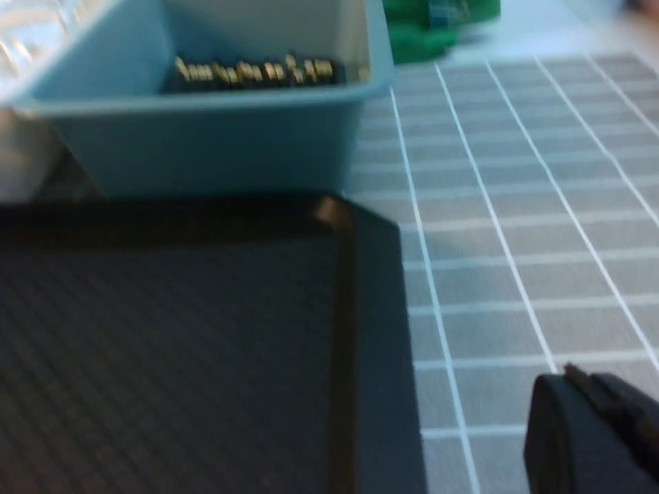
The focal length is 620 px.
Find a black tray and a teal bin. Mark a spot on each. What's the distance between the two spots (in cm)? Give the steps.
Black tray: at (154, 345), depth: about 33.0 cm
Teal bin: at (251, 141), depth: about 38.5 cm
Gap across the image: about 12.6 cm
Depth gap = 38.5 - 33.0 = 5.5 cm
Straight-line distance = sqrt(gap across the image^2 + depth gap^2) = sqrt(12.6^2 + 5.5^2) = 13.7 cm
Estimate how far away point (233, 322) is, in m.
0.340
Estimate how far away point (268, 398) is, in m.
0.296
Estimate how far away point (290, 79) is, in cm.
58.2
